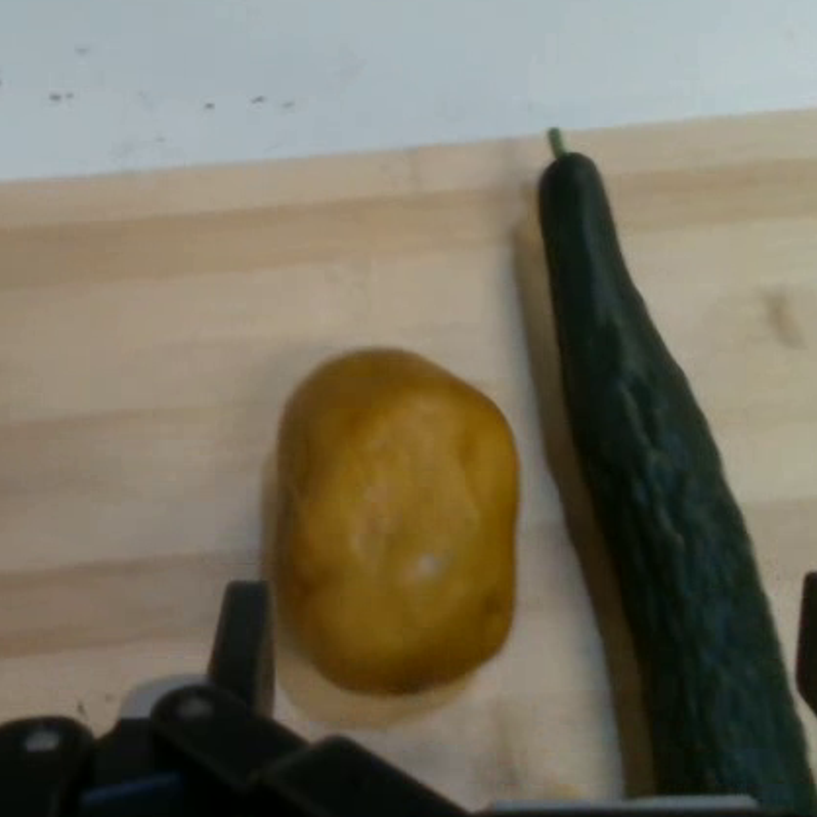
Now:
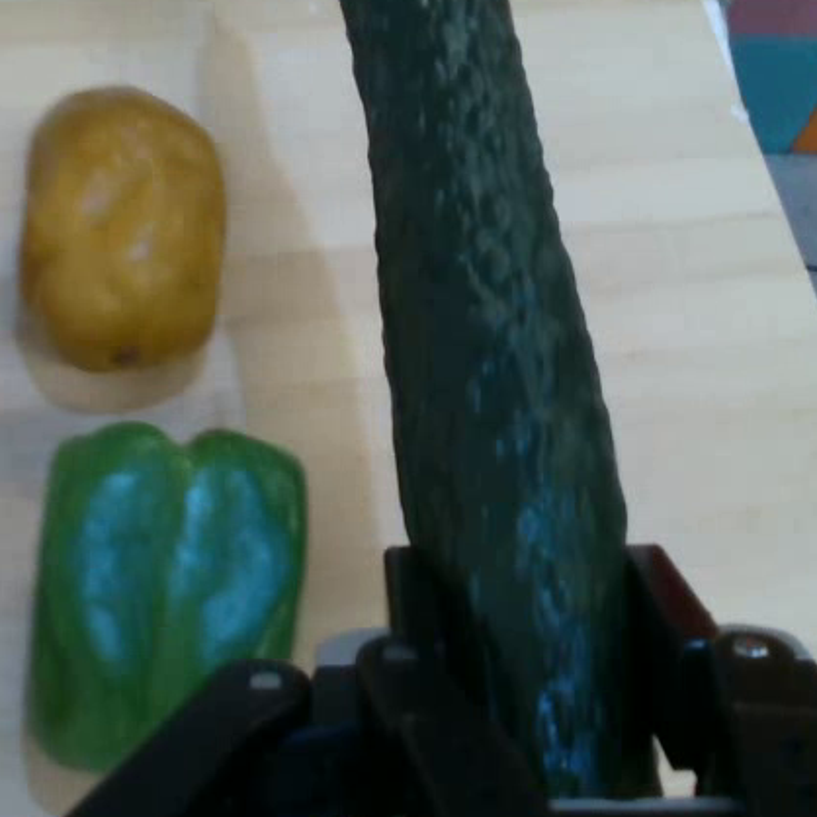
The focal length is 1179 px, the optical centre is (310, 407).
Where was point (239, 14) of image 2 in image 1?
[491, 221]
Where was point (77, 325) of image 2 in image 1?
[354, 657]
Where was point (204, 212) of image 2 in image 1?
[499, 510]
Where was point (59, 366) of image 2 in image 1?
[312, 669]
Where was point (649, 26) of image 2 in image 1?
out of view
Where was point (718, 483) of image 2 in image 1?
out of view
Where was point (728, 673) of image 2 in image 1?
on the gripper
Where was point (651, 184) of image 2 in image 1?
out of view
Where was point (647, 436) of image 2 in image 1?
out of view
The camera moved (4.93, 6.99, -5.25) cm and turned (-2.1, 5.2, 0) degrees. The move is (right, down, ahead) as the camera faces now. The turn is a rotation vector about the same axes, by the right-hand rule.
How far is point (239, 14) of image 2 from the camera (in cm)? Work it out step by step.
Match in image 1: (491, 221)
Lens distortion: small
Without the rotation = (491, 221) rotated by (2.1, -5.2, 0) degrees = (383, 178)
Disparity in y = 178 - 14 = 164 px
Pixels from centre = 178 - 407 = -229 px
Depth = (focal length * move down - pixels from centre * move ahead) / disparity = (1179 * 6.99 - (-229) * (-5.25)) / 164 = (8241.21 - 1202.25) / 164 = 7038.96 / 164 = 42.9 cm
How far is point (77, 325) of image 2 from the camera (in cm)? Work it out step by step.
Match in image 1: (354, 657)
Lens distortion: small
Without the rotation = (354, 657) rotated by (2.1, -5.2, 0) degrees = (247, 612)
Disparity in y = 612 - 325 = 287 px
Pixels from centre = 612 - 407 = 205 px
Depth = (focal length * move down - pixels from centre * move ahead) / disparity = (1179 * 6.99 - 205 * (-5.25)) / 287 = (8241.21 - (-1076.25)) / 287 = 9317.46 / 287 = 32.5 cm
